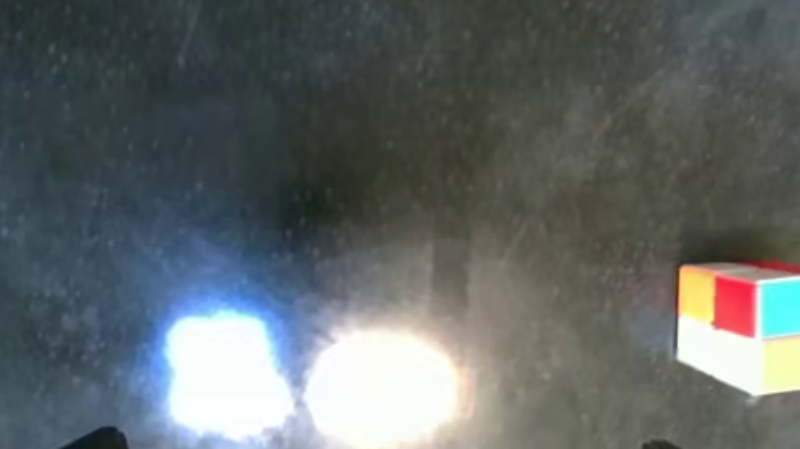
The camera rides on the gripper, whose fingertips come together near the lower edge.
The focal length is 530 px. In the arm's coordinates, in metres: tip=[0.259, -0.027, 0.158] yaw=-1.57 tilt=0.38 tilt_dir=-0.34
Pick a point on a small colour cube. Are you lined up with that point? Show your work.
Small colour cube: pixel (768, 324)
Going straight down, the gripper lands at: (343, 301)
Error right in the image ≈ 0.177 m
Error up in the image ≈ 0.000 m
Image right, in the arm's axes = (cos(yaw), sin(yaw)) = (cos(-1.57), sin(-1.57)) = (0.001, -1.000)
Image up, in the arm's axes = (-sin(yaw), cos(yaw)) = (1.000, 0.001)
Move = error right * image right + error up * image up = 0.177 * (0.001, -1.000) + 0.000 * (1.000, 0.001) = (0.000, -0.177) m
New position = tip + move = (0.259, -0.027) + (0.000, -0.177) = (0.259, -0.204) m
Length of the move = sqrt(0.000^2 + (-0.177)^2) = 0.177 m
Lined up (within 0.02 m)? 0.177 >= 0.02, so no
